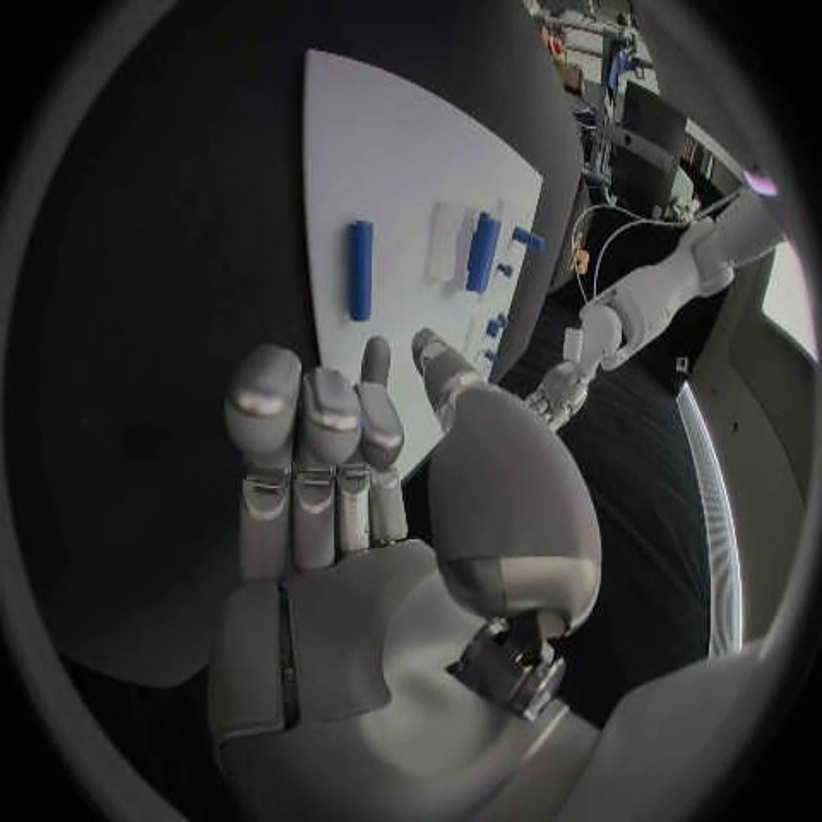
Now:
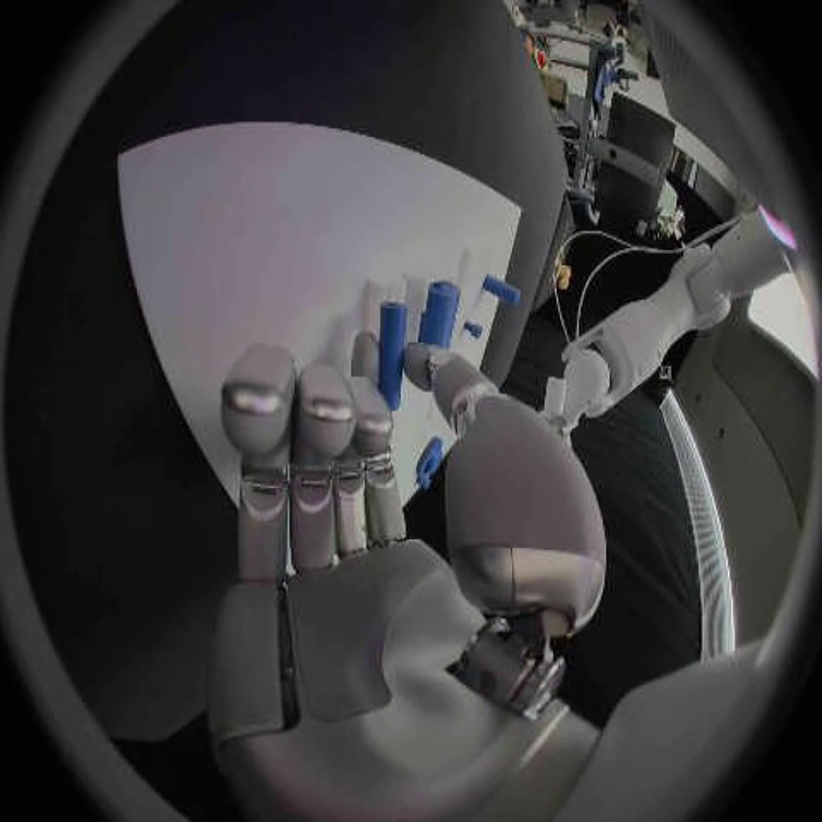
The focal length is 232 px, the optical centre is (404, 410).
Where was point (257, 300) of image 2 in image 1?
[373, 183]
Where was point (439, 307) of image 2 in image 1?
[485, 232]
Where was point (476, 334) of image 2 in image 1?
[508, 274]
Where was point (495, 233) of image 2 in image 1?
[522, 192]
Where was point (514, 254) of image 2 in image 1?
[536, 217]
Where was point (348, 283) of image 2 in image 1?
[426, 195]
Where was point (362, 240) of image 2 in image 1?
[436, 167]
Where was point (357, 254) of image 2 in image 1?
[433, 176]
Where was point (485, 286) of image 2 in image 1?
[514, 236]
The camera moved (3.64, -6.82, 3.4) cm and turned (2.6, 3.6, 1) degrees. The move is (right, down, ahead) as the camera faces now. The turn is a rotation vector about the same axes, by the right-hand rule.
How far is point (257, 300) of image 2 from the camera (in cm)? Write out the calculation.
In image 1: (373, 183)
Lens distortion: too large to triangulate
Estimated depth ≈ 8.7 cm
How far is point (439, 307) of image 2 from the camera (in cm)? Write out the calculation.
In image 1: (485, 232)
Lens distortion: too large to triangulate
Estimated depth ≈ 15.7 cm
